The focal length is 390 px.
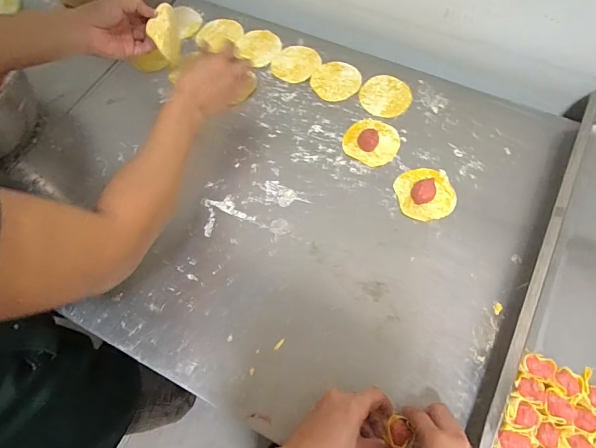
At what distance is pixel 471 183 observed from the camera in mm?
571

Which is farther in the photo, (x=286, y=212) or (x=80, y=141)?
(x=80, y=141)

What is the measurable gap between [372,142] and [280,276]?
24.6 cm

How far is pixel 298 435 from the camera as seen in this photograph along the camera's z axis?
1.251 feet

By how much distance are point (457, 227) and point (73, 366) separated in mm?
557

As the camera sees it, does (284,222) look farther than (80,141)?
No

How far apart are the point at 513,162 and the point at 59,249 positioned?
0.59m

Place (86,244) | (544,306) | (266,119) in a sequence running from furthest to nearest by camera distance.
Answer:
(266,119)
(544,306)
(86,244)

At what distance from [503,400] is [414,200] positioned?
267 millimetres

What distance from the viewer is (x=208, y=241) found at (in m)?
0.55

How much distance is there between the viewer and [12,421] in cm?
43.1

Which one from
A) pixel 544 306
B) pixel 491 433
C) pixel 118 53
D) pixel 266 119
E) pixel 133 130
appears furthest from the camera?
pixel 133 130

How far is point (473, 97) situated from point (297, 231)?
374 millimetres

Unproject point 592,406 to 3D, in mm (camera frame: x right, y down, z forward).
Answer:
(314, 194, 416)

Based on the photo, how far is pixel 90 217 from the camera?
34.7 cm

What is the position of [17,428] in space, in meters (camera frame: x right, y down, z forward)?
(-0.317, 0.231, 0.442)

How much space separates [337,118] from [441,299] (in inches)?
12.59

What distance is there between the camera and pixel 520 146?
0.60 metres

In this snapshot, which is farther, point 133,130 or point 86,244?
point 133,130

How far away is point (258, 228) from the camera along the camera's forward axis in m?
0.55

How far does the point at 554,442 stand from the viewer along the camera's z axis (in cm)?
40.2

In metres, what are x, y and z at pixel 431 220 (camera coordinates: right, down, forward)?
(0.188, -0.005, 0.550)

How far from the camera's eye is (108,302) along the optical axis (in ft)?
1.69
